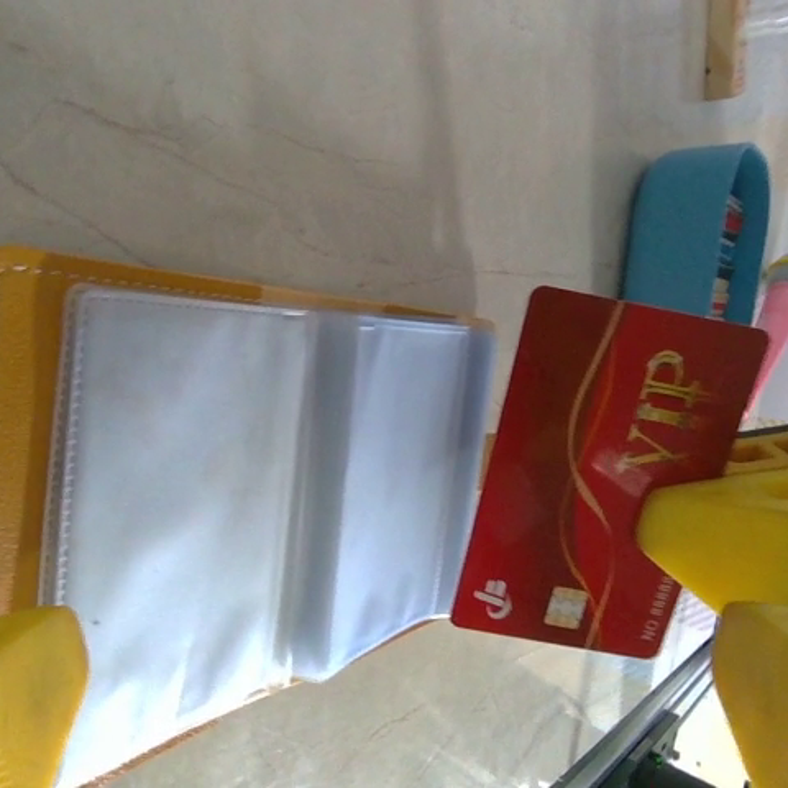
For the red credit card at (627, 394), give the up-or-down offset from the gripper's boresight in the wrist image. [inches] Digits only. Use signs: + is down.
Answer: -0.4
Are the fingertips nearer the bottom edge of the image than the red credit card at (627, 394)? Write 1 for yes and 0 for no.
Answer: 1
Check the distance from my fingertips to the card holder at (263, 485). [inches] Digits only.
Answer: 2.5
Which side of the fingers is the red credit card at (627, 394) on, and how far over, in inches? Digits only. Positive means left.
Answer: -2.1
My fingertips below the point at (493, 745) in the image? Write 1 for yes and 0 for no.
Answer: 0
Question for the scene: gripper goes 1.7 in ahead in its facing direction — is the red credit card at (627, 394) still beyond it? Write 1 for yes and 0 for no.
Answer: 1
